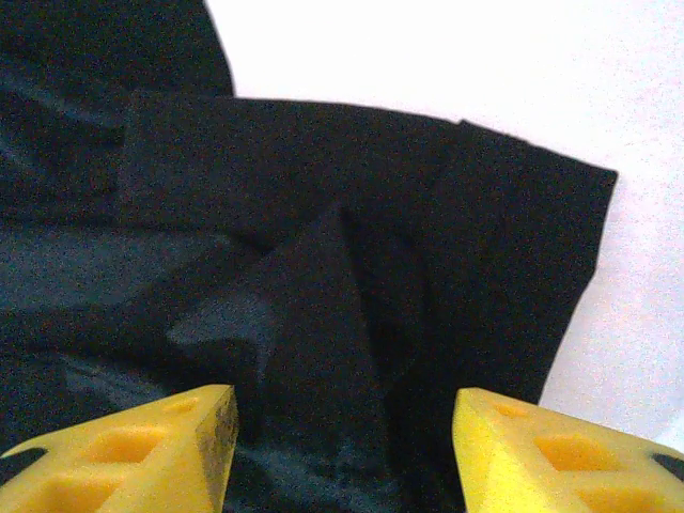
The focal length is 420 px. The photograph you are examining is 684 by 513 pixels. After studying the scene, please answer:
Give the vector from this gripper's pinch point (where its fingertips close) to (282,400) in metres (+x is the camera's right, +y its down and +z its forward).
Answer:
(-0.015, 0.001, 0.006)

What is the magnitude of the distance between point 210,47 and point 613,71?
0.135 m

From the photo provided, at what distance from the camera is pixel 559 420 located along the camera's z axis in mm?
74

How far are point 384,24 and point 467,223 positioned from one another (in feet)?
0.238

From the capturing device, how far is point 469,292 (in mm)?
128

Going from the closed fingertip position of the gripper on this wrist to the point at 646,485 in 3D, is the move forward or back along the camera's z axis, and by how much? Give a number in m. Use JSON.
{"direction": "back", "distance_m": 0.037}

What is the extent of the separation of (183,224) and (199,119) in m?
0.034

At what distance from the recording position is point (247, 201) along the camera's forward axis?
5.10 inches

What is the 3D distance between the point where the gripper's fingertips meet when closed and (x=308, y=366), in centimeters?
1.3

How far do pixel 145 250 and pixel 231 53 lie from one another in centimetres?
7.9

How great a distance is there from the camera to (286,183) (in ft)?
0.429

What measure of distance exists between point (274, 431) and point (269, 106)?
0.314 feet

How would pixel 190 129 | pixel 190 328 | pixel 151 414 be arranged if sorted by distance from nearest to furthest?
1. pixel 151 414
2. pixel 190 328
3. pixel 190 129

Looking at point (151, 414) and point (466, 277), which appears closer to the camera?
point (151, 414)

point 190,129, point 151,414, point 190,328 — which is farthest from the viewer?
point 190,129

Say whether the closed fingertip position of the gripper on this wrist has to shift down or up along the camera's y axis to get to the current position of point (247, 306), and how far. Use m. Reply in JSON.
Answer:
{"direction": "up", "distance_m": 0.021}

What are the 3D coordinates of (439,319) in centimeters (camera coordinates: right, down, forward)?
(3.1, 1.9, 12.9)

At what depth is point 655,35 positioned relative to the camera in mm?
120

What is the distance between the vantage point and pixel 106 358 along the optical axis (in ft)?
0.444

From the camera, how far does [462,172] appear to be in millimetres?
130

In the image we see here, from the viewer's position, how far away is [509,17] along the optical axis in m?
0.129

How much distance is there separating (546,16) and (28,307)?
19.2 centimetres

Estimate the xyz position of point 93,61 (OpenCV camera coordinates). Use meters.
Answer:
(-0.097, -0.077, 0.164)

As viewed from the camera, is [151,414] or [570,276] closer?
[151,414]

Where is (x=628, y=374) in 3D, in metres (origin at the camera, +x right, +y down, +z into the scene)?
(0.090, 0.037, 0.129)

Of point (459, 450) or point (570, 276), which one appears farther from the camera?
point (570, 276)

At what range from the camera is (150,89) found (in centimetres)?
16.1
